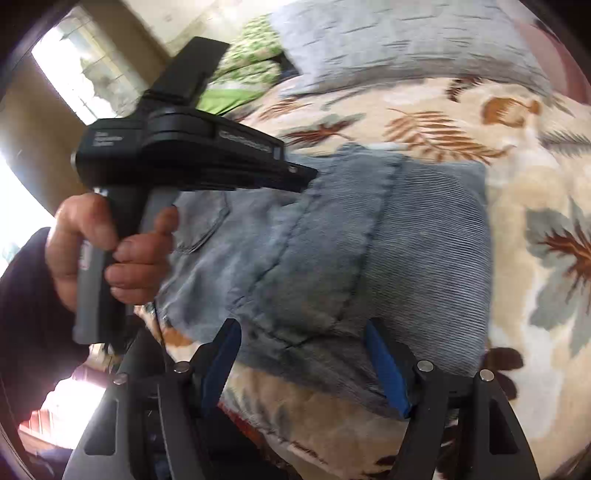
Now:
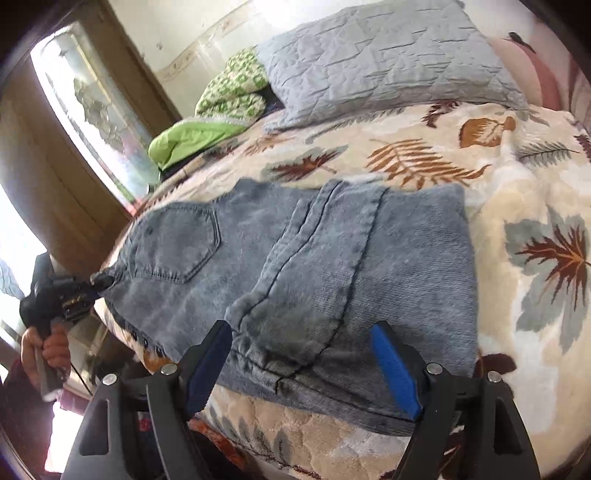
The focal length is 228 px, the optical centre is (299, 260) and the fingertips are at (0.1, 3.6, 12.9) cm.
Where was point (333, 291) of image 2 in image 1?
[345, 260]
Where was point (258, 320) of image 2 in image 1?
[268, 287]
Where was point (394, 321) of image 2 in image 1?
[407, 297]
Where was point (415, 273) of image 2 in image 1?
[431, 247]
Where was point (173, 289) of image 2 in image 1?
[182, 260]
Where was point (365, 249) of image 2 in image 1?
[380, 216]
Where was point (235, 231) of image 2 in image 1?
[245, 199]
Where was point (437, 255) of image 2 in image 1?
[455, 230]
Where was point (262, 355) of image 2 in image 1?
[271, 322]
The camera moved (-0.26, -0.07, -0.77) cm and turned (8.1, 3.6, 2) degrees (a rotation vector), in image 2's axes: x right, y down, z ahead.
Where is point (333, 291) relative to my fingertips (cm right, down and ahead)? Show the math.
Match in image 1: (345, 260)
Lens distortion: small
Without the rotation = (345, 260) rotated by (-8.1, -3.6, -2) degrees = (331, 291)
Shift in x = 331 - 333 = -2 px, too small to triangulate
Estimated depth ≈ 14.7 cm
Right of the camera = (x - centre x) × depth / focal length = (333 - 299) × 14.7 / 228 = 2.2 cm
Down from the camera = (y - centre y) × depth / focal length = (291 - 260) × 14.7 / 228 = 2.0 cm
Offset = (right, down, depth) - fingertips = (2.2, 2.0, 14.7) - (0.1, 3.6, 12.9) = (2.1, -1.6, 1.8) cm
Between the fingers? no
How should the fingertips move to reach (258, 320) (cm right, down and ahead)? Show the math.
Match in image 1: (268, 287)
Lens distortion: small
Without the rotation = (268, 287) rotated by (-8.1, -3.6, -2) degrees = (254, 322)
Shift in x = 254 - 258 = -4 px, too small to triangulate
Estimated depth ≈ 14.4 cm
Right of the camera ≈ -2.7 cm
Down from the camera ≈ 3.9 cm
Offset = (right, down, depth) - fingertips = (-2.7, 3.9, 14.4) - (0.1, 3.6, 12.9) = (-2.8, 0.3, 1.5) cm
Between the fingers? maybe
